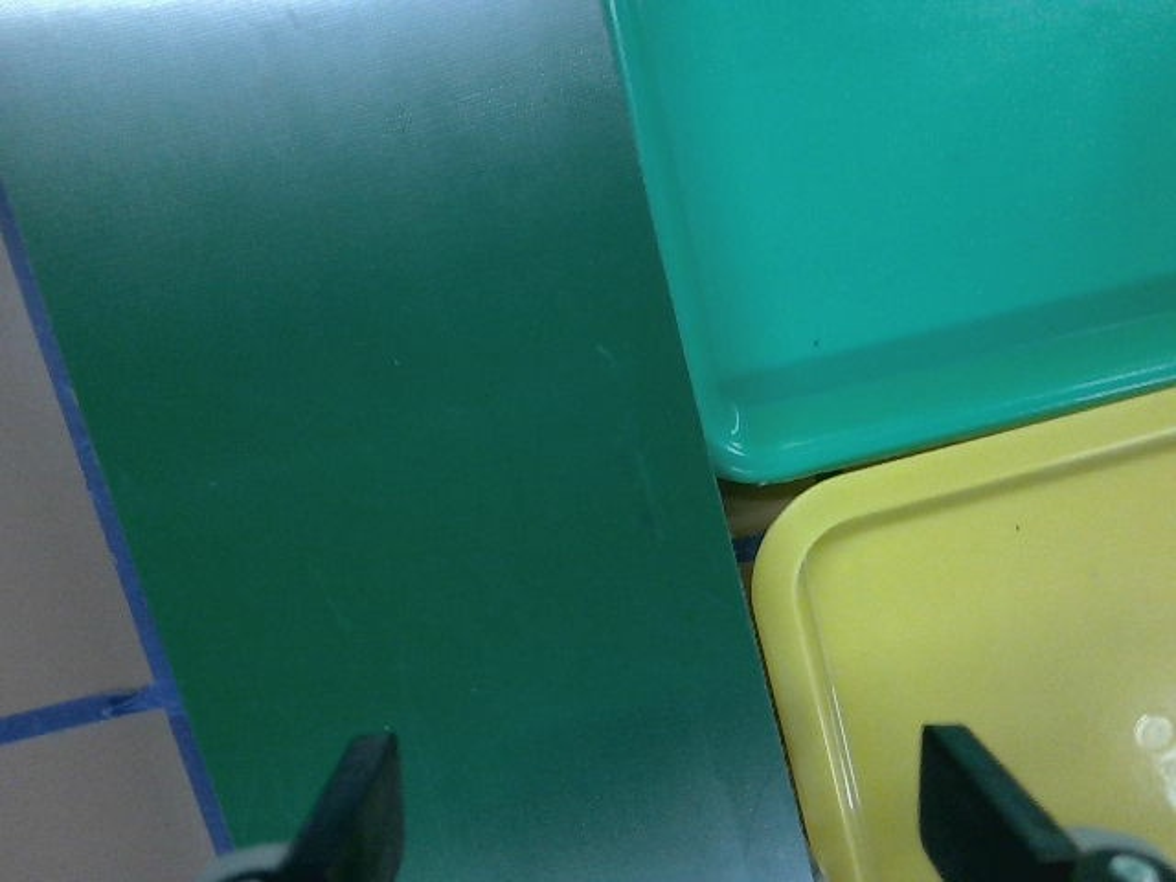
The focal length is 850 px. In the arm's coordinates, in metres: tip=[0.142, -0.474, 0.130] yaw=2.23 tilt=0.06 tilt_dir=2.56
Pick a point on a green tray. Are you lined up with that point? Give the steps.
Green tray: at (912, 201)
Spot straight below the gripper: (623, 636)
Gap right in the picture ≈ 0.103 m
Gap up in the picture ≈ 0.123 m
Picture right, in the arm's axes = (cos(yaw), sin(yaw)) = (cos(2.23), sin(2.23)) = (-0.612, 0.790)
Picture up, in the arm's axes = (-sin(yaw), cos(yaw)) = (-0.790, -0.612)
Move = gap right · picture right + gap up · picture up = 0.103 · (-0.612, 0.790) + 0.123 · (-0.790, -0.612) = (-0.160, 0.006) m
Goal = tip + move = (0.142, -0.474) + (-0.160, 0.006) = (-0.018, -0.468) m
Distance to move = √((-0.160)² + 0.006²) = 0.160 m
Lined up (within 0.02 m)? 0.160 ≥ 0.02, so no
